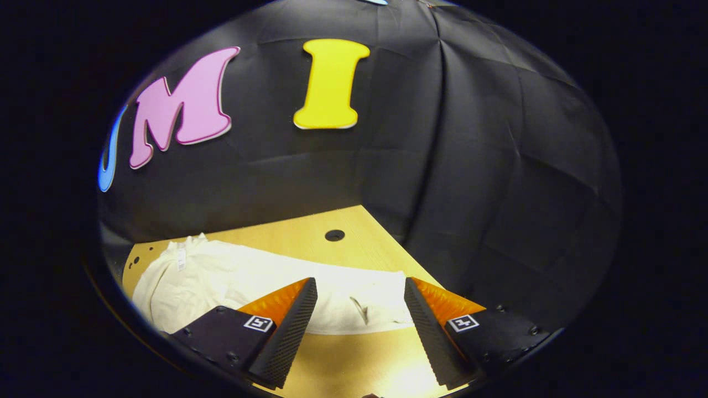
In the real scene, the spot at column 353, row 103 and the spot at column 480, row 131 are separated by 415 millimeters, point to point.
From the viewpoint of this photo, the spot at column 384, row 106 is 490 millimeters away.
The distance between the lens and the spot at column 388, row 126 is 536 millimeters.
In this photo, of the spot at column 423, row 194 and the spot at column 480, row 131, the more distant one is the spot at column 423, row 194.
